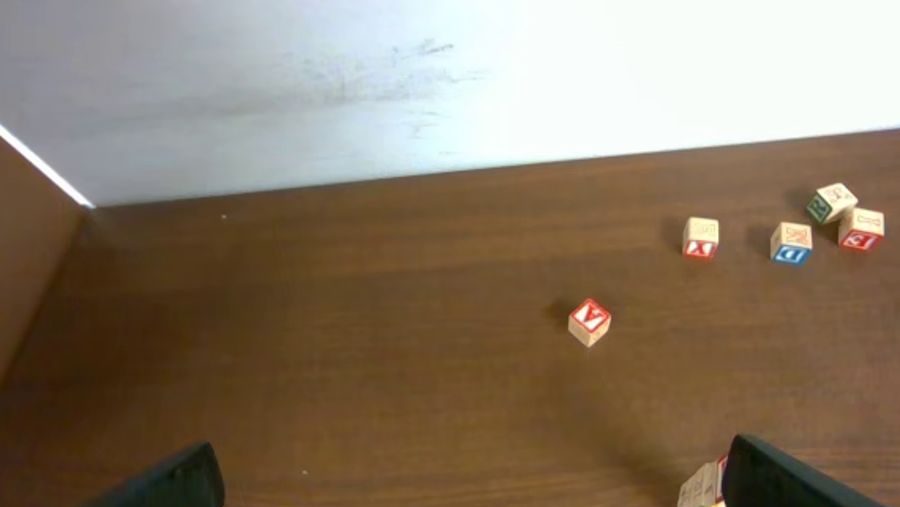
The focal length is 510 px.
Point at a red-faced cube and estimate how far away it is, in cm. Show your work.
Pixel: (862, 226)
Endpoints: (858, 250), (865, 211)
Apparent size = √((865 - 858)² + (250 - 211)²) = 40 px
Actual size ≈ 4.1 cm
Depth = focal length · actual size / apparent size = 510 · 4.1 / 40 = 52.3 cm
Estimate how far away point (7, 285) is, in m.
0.591
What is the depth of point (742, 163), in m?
0.637
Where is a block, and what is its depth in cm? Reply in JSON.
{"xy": [834, 199], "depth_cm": 55.5}
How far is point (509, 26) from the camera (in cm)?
52.0
